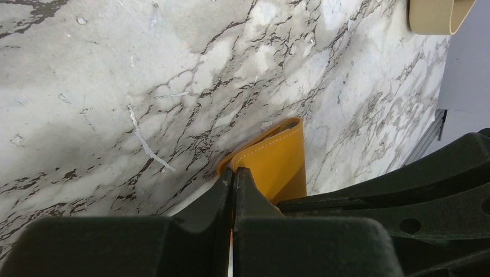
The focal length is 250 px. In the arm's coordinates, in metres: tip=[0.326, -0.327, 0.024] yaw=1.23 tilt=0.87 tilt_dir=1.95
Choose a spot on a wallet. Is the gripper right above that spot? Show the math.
Wallet: at (278, 157)
Where the gripper would land: (221, 165)
Gap right in the picture ≈ 0.037 m
Gap up in the picture ≈ 0.001 m
Picture right, in the arm's axes = (cos(yaw), sin(yaw)) = (cos(1.23), sin(1.23)) = (0.334, 0.942)
Picture up, in the arm's axes = (-sin(yaw), cos(yaw)) = (-0.942, 0.334)
Move = gap right * picture right + gap up * picture up = 0.037 * (0.334, 0.942) + 0.001 * (-0.942, 0.334) = (0.011, 0.035) m
Goal = tip + move = (0.326, -0.327) + (0.011, 0.035) = (0.337, -0.292) m
Length of the move = sqrt(0.011^2 + 0.035^2) = 0.037 m
Lined up (within 0.02 m)? 0.037 >= 0.02, so no
